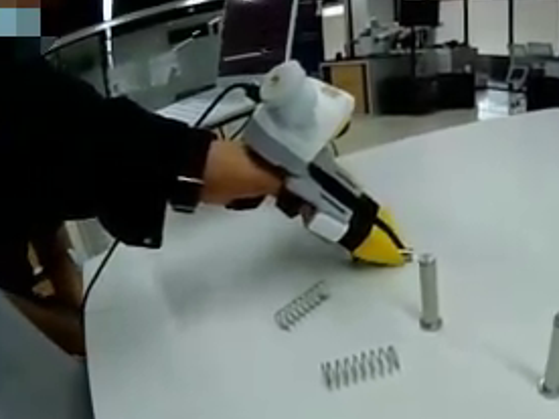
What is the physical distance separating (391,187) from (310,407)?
0.394 meters

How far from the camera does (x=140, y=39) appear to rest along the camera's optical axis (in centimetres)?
591.9

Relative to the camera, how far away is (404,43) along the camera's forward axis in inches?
201.79

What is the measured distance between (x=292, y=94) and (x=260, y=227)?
0.261 m

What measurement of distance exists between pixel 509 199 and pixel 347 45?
616.8cm

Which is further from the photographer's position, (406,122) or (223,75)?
(406,122)

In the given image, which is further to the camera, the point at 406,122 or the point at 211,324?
the point at 406,122

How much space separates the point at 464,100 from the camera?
16.195ft

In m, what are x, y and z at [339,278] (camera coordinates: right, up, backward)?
(0.055, -0.063, -0.389)

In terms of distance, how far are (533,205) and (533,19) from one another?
617.4cm

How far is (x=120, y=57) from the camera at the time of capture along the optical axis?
19.405ft

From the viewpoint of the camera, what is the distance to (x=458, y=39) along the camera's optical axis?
18.936 feet

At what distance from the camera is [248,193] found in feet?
1.198

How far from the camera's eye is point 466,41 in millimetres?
5664

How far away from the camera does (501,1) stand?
5235mm

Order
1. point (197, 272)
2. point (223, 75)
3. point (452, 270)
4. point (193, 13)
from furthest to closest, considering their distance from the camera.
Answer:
point (193, 13)
point (223, 75)
point (197, 272)
point (452, 270)

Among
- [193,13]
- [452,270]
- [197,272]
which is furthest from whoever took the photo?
[193,13]

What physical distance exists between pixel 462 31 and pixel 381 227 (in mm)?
6483

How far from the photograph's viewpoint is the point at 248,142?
1.147 feet

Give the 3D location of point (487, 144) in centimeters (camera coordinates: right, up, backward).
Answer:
(36.9, 13.2, -71.9)

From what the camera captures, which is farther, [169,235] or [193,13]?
[193,13]

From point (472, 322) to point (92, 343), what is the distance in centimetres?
36.6

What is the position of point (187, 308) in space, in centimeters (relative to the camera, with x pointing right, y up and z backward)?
(-9.4, -9.0, -40.9)
